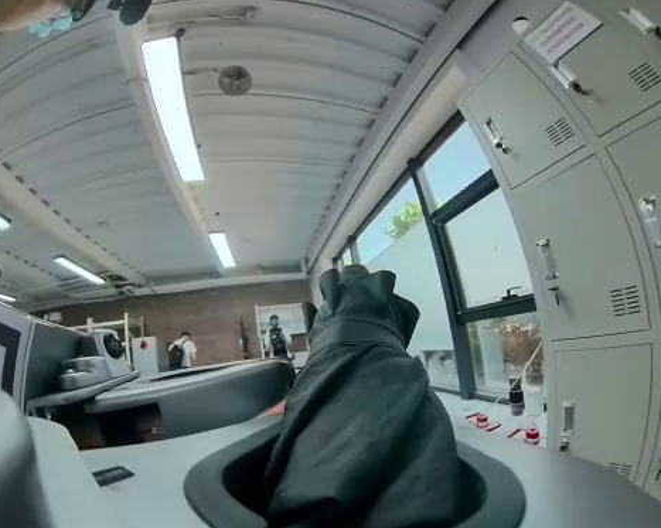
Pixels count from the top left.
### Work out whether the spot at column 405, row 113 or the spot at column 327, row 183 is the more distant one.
the spot at column 327, row 183

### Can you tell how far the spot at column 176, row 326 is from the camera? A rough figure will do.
13 ft

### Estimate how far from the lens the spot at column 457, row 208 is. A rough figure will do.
5 ft

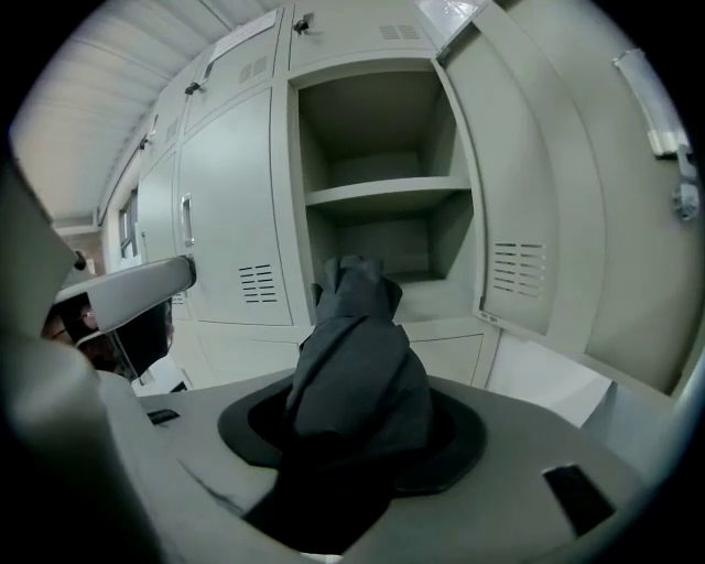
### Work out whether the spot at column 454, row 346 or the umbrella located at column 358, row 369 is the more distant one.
the spot at column 454, row 346

